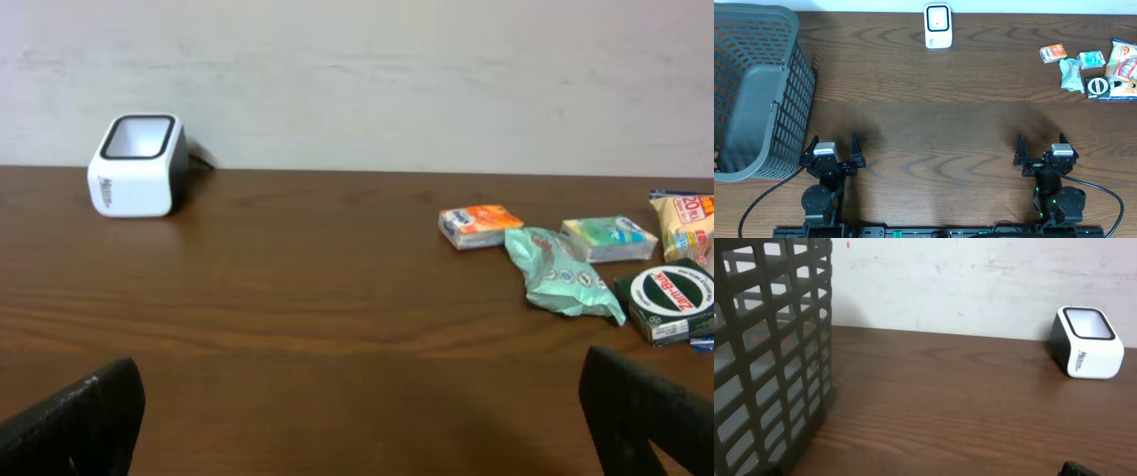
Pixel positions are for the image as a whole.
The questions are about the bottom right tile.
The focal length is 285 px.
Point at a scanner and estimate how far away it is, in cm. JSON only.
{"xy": [1087, 342], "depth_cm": 44.3}
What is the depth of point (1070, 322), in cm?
47.4
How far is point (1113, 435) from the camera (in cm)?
36.4
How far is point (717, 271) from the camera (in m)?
0.143
